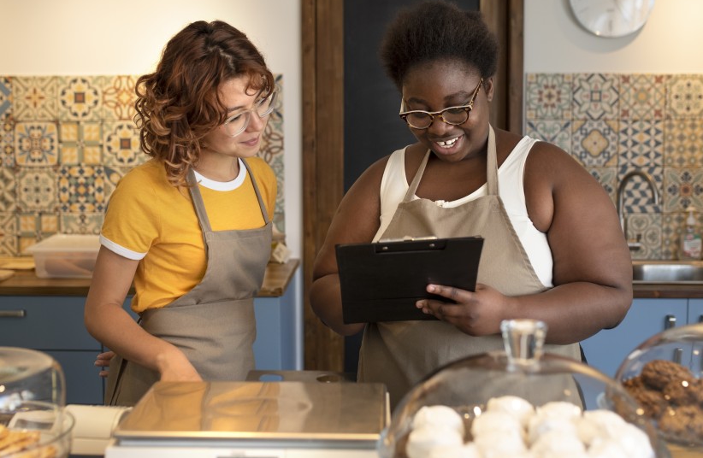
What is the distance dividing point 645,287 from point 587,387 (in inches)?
87.9

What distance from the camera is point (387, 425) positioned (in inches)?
50.9

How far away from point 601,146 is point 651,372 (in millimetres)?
2673

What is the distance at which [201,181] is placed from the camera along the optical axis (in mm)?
2092

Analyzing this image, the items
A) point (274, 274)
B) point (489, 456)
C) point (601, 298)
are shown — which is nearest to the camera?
point (489, 456)

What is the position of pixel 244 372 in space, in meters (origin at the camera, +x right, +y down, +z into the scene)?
(-0.26, 0.35, 2.22)

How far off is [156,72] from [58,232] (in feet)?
7.34

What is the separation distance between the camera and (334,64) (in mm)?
3962

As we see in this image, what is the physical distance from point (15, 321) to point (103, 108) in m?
1.05

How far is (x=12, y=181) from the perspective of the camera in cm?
406

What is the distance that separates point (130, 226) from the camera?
1.94 meters

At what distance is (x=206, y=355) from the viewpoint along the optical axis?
6.93 feet

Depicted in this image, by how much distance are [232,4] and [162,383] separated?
2735mm

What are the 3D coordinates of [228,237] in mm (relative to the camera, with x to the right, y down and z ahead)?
(-277, 20, 2081)

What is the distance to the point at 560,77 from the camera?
3912 mm

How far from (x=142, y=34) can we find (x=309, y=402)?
9.57 ft

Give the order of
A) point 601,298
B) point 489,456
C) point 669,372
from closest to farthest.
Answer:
1. point 489,456
2. point 669,372
3. point 601,298

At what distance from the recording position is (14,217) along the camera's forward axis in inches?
160

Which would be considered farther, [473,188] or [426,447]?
[473,188]

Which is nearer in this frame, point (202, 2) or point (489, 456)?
point (489, 456)

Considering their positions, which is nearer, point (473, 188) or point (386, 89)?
point (473, 188)

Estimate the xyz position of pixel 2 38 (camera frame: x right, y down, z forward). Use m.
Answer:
(-1.51, -0.83, 3.99)

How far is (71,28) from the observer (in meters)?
3.99
